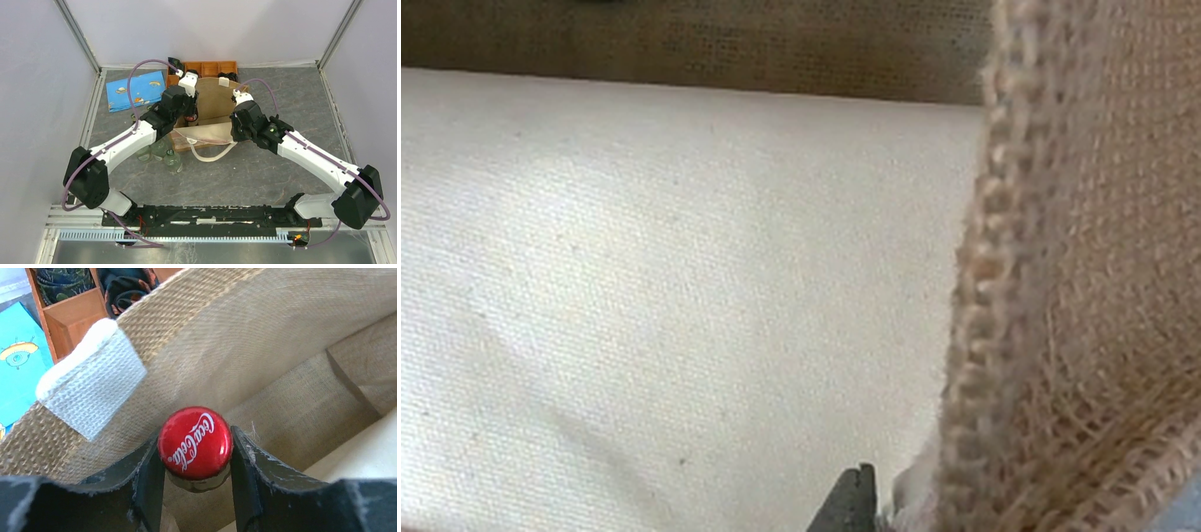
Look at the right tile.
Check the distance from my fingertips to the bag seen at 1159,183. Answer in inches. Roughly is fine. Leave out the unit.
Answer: 3
